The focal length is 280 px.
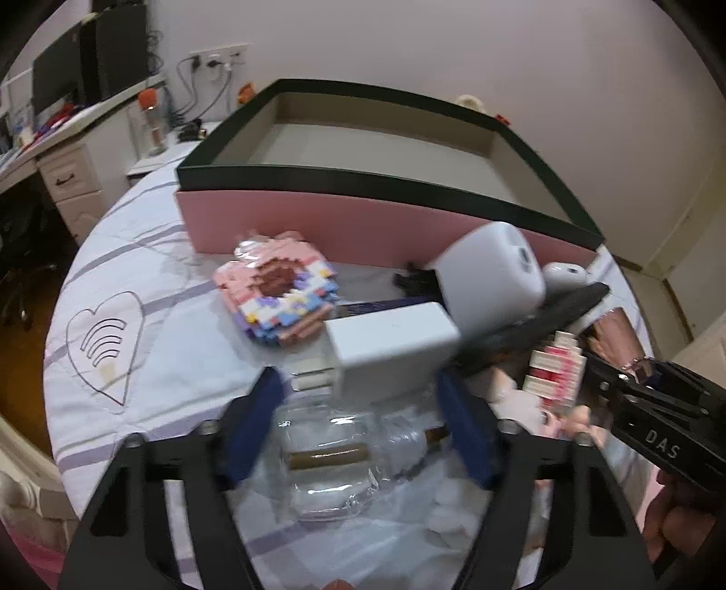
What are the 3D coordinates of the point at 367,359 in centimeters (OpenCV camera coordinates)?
(0.4, 2.1, 9.4)

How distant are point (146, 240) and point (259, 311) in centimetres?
11.8

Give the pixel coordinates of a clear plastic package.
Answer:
(336, 463)

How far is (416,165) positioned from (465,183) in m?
0.052

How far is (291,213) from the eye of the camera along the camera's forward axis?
0.136 meters

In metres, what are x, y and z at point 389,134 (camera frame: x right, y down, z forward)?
(0.039, -0.195, 0.290)

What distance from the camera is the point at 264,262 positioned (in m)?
0.125

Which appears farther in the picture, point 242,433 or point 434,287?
point 434,287

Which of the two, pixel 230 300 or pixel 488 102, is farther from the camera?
pixel 488 102

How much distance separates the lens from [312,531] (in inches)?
3.16

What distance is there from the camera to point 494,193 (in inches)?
9.75

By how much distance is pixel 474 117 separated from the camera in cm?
27.6

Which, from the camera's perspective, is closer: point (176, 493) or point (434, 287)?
point (176, 493)

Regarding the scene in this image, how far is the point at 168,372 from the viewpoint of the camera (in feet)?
0.353

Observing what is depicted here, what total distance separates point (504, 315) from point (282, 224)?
118 mm

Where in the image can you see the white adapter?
(390,350)

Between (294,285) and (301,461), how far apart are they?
77mm

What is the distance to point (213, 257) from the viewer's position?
5.99 inches

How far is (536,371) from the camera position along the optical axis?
10.7cm
